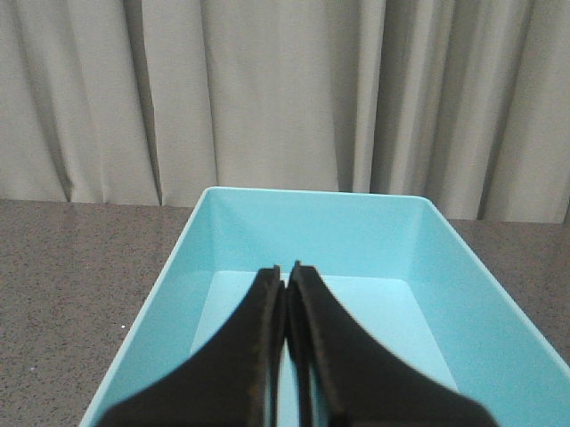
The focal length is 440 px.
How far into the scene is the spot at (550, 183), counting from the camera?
The spot at (550, 183) sits about 0.659 m away.

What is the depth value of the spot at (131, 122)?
The spot at (131, 122) sits about 0.612 m away.

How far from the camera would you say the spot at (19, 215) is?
It's roughly 0.613 m from the lens.

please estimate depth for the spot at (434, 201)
0.705 m, roughly.

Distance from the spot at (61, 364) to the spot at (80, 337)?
Approximately 0.033 m.

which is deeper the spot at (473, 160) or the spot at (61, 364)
I think the spot at (473, 160).

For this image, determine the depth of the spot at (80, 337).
It's 0.387 m away.

